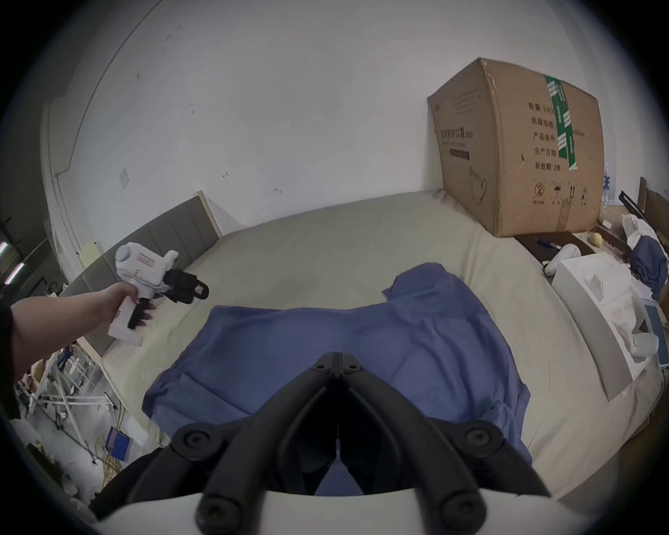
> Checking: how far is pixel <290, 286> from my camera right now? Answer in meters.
0.516 m from the camera.
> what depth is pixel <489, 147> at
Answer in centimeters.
Depth: 37.5 cm.
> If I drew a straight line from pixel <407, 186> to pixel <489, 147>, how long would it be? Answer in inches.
Around 25.1 in.
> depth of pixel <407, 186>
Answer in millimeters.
Somewhere near 1000 mm.
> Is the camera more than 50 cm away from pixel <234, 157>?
yes
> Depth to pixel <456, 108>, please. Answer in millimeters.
The camera is 477 mm from pixel <456, 108>.
